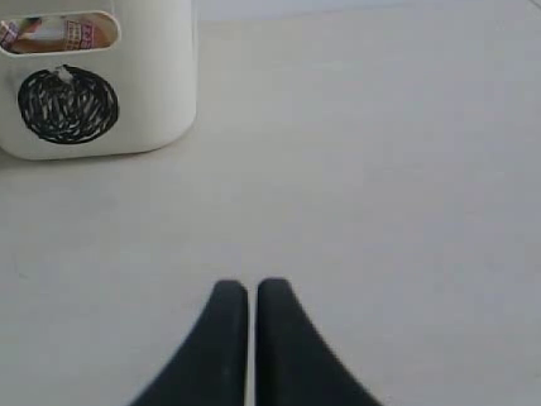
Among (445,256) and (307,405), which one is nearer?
(307,405)

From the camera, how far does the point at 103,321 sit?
0.347 m

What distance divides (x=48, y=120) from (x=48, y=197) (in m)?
0.055

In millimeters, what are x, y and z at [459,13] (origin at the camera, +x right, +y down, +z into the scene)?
(198, -199, 646)

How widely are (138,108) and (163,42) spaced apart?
52 millimetres

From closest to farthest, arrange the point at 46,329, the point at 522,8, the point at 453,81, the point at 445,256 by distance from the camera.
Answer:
the point at 46,329, the point at 445,256, the point at 453,81, the point at 522,8

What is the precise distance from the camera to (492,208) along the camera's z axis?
0.406 m

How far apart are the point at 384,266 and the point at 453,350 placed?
0.211 ft

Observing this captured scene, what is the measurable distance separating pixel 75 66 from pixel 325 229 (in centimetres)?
19.8

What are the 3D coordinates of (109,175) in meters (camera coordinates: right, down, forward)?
(-0.117, -0.020, 0.452)

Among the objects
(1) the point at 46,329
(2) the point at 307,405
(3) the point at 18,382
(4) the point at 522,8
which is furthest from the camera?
(4) the point at 522,8

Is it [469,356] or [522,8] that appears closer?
[469,356]

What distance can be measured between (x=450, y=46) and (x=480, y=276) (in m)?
0.300

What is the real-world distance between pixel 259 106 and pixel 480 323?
0.850 ft

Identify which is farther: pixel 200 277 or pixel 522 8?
pixel 522 8

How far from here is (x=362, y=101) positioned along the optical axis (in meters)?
0.516

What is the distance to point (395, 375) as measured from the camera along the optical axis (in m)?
0.313

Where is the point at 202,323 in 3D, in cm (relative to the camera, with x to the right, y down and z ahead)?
(-1.1, 1.9, 9.9)

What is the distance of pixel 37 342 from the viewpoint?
339 mm

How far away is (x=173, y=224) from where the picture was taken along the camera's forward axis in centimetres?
40.6

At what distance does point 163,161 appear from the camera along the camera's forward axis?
1.514ft

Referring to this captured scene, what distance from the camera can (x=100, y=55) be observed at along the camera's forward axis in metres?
0.406

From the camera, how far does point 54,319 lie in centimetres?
35.0
